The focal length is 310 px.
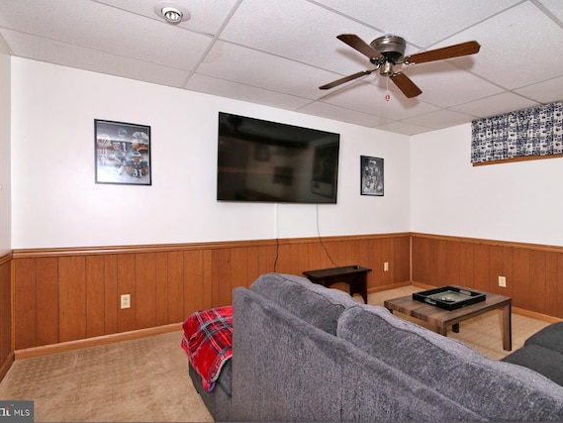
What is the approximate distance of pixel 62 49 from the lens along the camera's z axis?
225 cm

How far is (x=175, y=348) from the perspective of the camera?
8.69 feet

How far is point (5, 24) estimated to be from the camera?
195cm

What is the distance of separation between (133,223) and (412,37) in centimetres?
267

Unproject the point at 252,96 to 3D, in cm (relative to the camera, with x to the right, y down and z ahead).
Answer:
(-30, -119, 320)

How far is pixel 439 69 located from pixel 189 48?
195cm

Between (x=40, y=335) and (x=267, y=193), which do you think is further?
(x=267, y=193)

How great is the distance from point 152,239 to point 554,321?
4197 millimetres

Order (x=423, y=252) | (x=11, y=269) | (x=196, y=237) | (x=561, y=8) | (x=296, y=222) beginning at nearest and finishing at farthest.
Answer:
(x=561, y=8), (x=11, y=269), (x=196, y=237), (x=296, y=222), (x=423, y=252)

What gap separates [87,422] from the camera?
173 cm

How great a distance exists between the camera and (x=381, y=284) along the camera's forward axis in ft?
14.7

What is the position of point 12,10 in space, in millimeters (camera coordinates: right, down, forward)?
(-1579, -1178, 1812)

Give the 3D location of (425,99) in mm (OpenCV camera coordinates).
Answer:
(1477, -1142, 3152)

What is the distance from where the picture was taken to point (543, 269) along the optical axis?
338 centimetres

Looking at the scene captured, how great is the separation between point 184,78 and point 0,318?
7.56 ft

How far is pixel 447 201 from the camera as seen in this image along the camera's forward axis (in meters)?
4.30

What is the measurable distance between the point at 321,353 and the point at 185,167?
251cm

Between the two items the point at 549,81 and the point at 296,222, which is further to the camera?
the point at 296,222

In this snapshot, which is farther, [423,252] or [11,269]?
[423,252]

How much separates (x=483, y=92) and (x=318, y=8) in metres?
2.09

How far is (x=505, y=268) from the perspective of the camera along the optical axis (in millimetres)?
3697

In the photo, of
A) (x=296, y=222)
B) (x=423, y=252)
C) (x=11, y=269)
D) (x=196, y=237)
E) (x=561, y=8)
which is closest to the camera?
(x=561, y=8)

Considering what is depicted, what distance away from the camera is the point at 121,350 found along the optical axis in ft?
8.53
